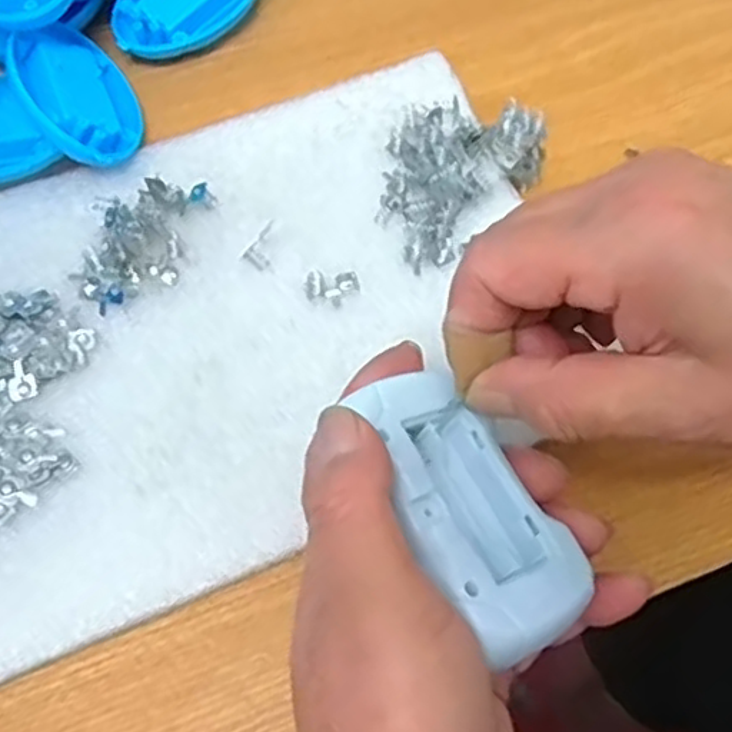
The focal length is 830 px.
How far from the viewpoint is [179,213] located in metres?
0.341

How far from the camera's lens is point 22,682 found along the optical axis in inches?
10.86

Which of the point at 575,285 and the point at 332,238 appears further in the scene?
the point at 332,238

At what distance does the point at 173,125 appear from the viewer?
1.234 feet

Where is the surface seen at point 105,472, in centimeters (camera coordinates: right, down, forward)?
(-9.2, 3.8, 29.8)

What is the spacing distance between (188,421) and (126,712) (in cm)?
9.7

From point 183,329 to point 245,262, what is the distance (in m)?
0.036

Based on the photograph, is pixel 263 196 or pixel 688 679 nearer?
pixel 263 196

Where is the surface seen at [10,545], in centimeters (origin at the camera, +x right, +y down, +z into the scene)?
(-12.0, 6.1, 28.8)

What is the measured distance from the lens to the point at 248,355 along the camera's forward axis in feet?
1.042

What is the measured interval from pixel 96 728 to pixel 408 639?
0.447 feet

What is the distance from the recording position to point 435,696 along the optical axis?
0.610 feet

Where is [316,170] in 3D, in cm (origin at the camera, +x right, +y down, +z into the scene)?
(-2.1, -8.4, 35.5)

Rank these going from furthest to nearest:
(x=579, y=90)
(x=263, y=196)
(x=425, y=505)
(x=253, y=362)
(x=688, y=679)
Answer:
(x=688, y=679) > (x=579, y=90) > (x=263, y=196) > (x=253, y=362) > (x=425, y=505)

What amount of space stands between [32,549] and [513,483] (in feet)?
0.537

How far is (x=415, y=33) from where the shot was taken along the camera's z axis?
0.402 meters

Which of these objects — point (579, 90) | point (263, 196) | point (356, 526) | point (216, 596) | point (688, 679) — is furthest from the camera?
point (688, 679)

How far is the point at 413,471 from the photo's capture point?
23.5cm

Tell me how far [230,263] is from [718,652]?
0.435 meters

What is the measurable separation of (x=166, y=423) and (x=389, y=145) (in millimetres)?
151

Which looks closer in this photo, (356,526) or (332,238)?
(356,526)

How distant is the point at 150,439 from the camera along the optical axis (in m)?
0.303

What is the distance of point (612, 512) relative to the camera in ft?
0.967
